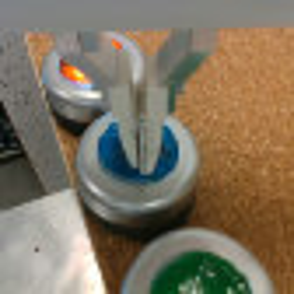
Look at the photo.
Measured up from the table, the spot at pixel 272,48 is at 0.0 centimetres.
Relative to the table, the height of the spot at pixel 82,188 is 2.9 centimetres.
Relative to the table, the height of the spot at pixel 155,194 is 3.5 centimetres.
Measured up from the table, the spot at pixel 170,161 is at 3.9 centimetres.
